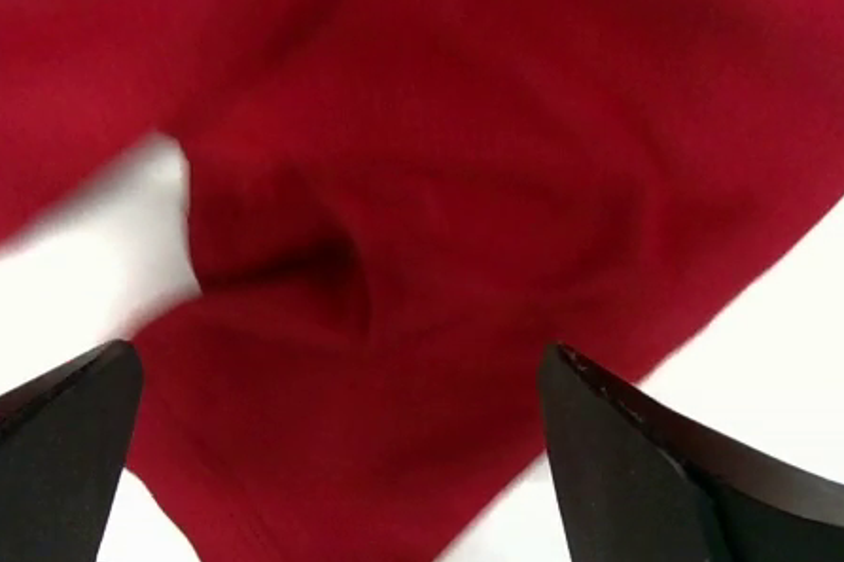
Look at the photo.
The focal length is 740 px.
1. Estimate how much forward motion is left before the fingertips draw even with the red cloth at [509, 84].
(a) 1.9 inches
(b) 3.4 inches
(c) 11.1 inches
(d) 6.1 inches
a
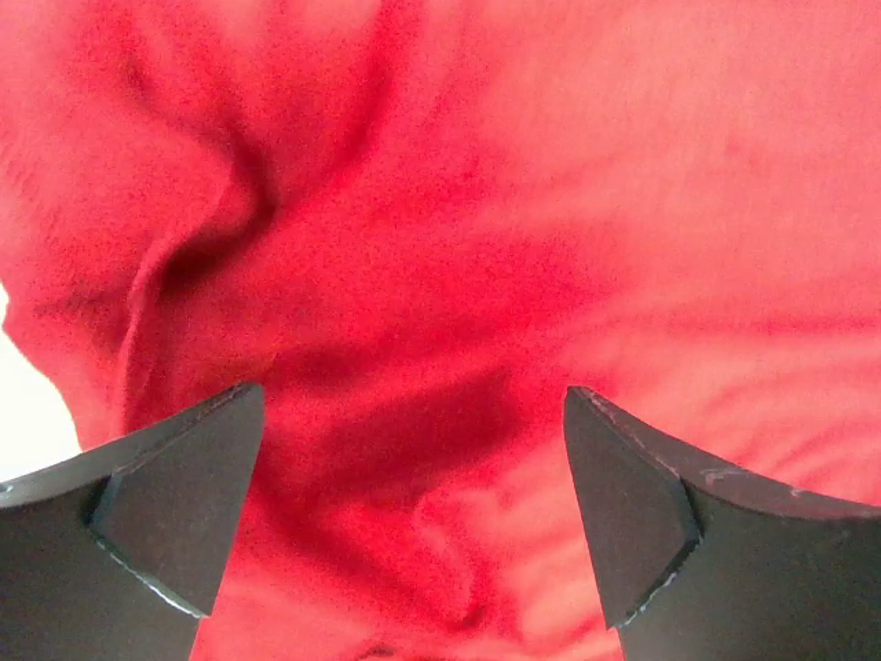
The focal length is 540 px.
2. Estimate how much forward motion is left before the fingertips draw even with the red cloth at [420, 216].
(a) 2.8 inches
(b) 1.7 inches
b
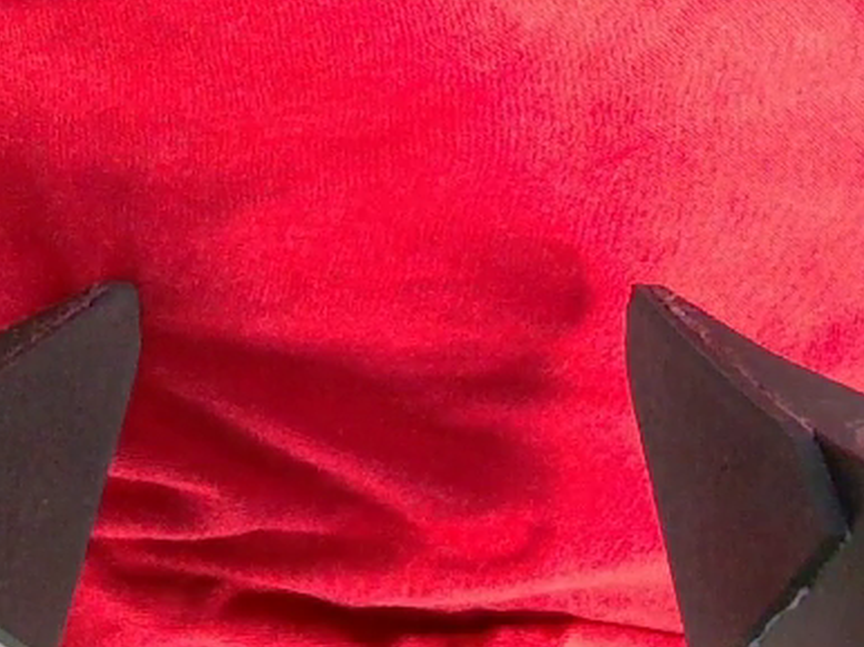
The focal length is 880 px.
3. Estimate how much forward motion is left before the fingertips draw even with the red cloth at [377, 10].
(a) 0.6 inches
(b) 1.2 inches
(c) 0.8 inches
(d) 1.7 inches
b
